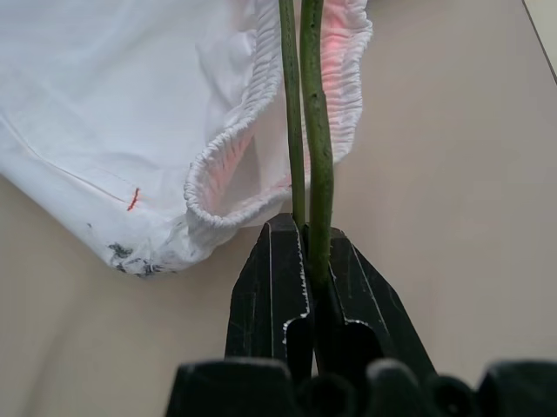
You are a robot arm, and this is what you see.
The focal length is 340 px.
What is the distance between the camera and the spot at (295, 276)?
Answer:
Around 0.065 m.
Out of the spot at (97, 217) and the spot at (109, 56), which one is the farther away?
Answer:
The spot at (109, 56).
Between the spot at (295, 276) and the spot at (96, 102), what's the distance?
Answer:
Around 0.162 m.
